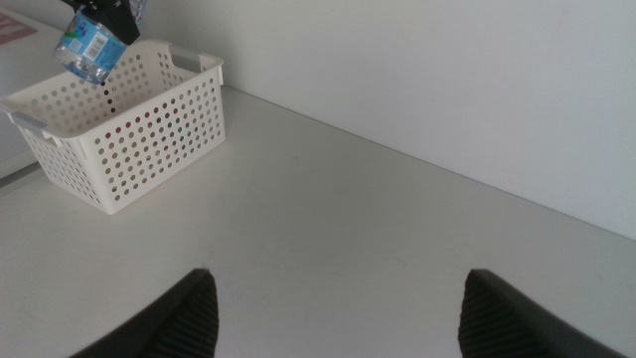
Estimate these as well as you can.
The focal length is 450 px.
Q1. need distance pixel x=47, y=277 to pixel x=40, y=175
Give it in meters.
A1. ~0.246 m

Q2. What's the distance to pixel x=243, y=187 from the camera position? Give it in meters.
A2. ~0.691 m

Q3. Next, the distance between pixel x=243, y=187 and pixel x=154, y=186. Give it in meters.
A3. ~0.131 m

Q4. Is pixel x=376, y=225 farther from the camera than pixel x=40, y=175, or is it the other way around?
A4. pixel x=40, y=175

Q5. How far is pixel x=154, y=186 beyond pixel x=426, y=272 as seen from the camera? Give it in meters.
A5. ~0.129 m

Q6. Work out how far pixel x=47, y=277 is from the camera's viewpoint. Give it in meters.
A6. ~0.562 m

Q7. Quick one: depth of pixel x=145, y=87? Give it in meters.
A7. ~0.779 m

